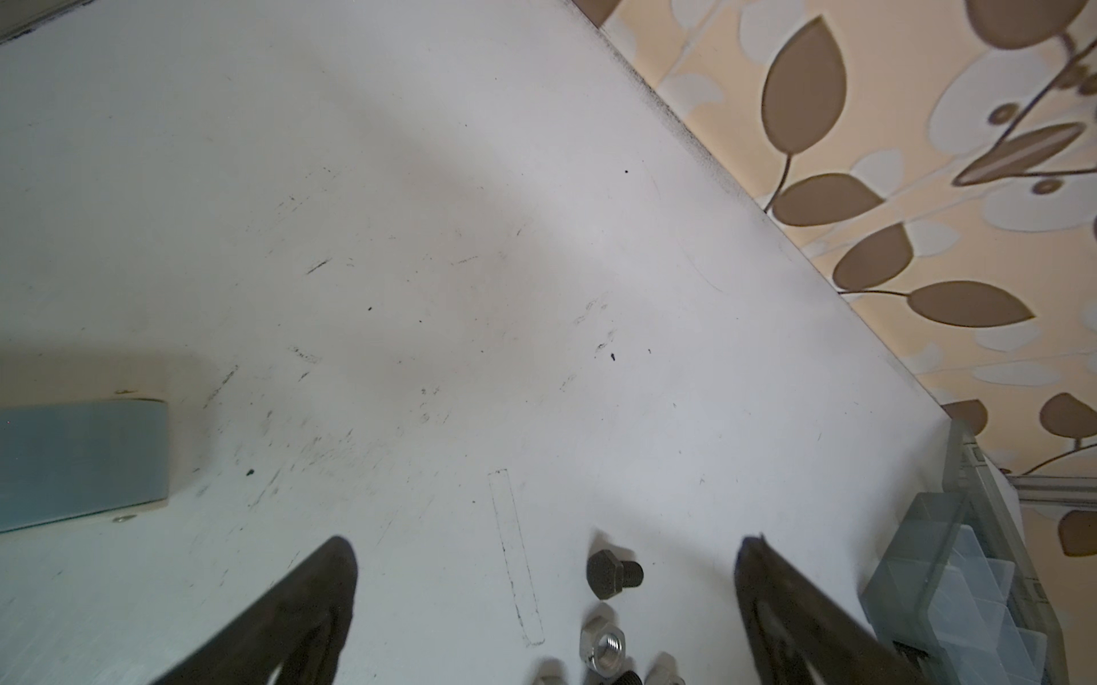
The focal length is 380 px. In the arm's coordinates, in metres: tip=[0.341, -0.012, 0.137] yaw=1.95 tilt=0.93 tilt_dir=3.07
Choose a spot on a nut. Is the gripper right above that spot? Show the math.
Nut: pixel (600, 636)
Going straight down, the gripper lands at: (422, 523)
Gap right in the image ≈ 0.102 m
Gap up in the image ≈ -0.059 m
Image right, in the arm's axes = (cos(yaw), sin(yaw)) = (cos(1.95), sin(1.95)) = (-0.370, 0.929)
Image up, in the arm's axes = (-sin(yaw), cos(yaw)) = (-0.929, -0.370)
Move = gap right × image right + gap up × image up = 0.102 × (-0.370, 0.929) + (-0.059) × (-0.929, -0.370) = (0.017, 0.117) m
Goal = tip + move = (0.341, -0.012) + (0.017, 0.117) = (0.358, 0.105) m
Length of the move = √(0.017² + 0.117²) = 0.118 m
Lined up (within 0.02 m)? 0.118 ≥ 0.02, so no
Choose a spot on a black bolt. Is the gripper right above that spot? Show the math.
Black bolt: pixel (611, 574)
Going straight down, the gripper lands at: (422, 523)
Gap right in the image ≈ 0.107 m
Gap up in the image ≈ -0.029 m
Image right, in the arm's axes = (cos(yaw), sin(yaw)) = (cos(1.95), sin(1.95)) = (-0.370, 0.929)
Image up, in the arm's axes = (-sin(yaw), cos(yaw)) = (-0.929, -0.370)
Move = gap right × image right + gap up × image up = 0.107 × (-0.370, 0.929) + (-0.029) × (-0.929, -0.370) = (-0.013, 0.110) m
Goal = tip + move = (0.341, -0.012) + (-0.013, 0.110) = (0.328, 0.098) m
Length of the move = √((-0.013)² + 0.110²) = 0.111 m
Lined up (within 0.02 m)? 0.111 ≥ 0.02, so no
